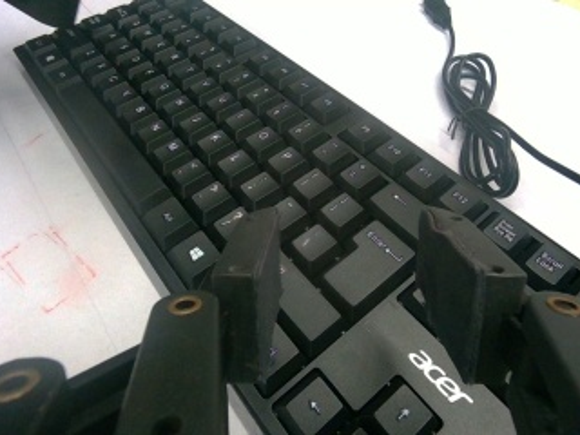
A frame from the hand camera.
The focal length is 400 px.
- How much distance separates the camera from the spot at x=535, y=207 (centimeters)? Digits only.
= 18.5
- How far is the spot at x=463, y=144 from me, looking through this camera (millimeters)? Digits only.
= 210
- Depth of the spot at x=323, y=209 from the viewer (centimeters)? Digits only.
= 16.3
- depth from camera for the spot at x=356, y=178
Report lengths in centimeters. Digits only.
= 17.1
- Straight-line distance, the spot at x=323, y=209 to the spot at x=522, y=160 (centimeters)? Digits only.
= 12.2
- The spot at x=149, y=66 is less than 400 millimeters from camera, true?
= yep
